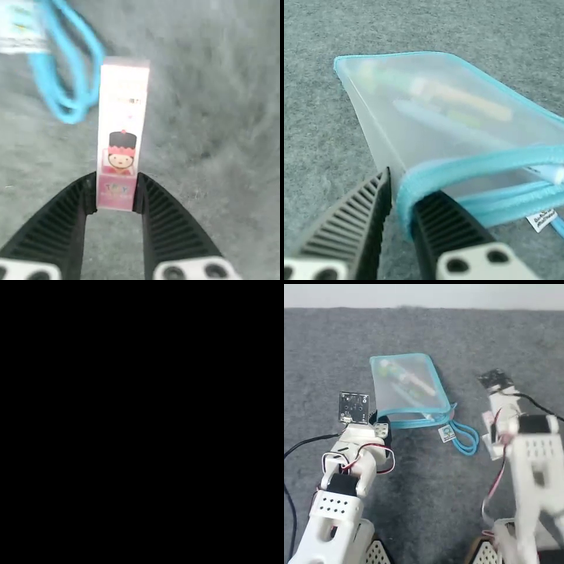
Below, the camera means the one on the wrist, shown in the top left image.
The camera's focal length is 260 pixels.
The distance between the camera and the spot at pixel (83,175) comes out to 21.0 cm.
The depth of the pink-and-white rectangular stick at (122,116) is 11.0 cm.
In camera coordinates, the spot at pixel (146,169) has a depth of 21.3 cm.
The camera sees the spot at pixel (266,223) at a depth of 22.8 cm.
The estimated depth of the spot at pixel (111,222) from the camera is 21.9 cm.
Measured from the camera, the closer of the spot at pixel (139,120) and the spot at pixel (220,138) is the spot at pixel (139,120).
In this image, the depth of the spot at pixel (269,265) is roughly 23.4 cm.
